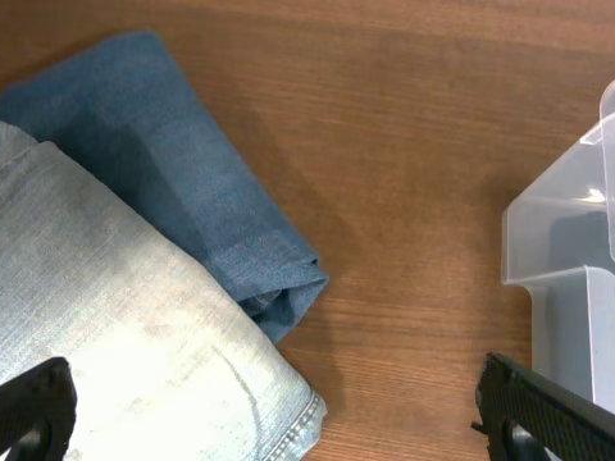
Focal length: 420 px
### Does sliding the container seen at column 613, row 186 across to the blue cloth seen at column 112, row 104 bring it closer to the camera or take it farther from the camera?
farther

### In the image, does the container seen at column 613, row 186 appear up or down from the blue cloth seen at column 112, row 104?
down

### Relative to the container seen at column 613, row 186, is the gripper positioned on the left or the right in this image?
left

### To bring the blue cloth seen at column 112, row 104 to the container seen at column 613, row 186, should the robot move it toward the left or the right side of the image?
right

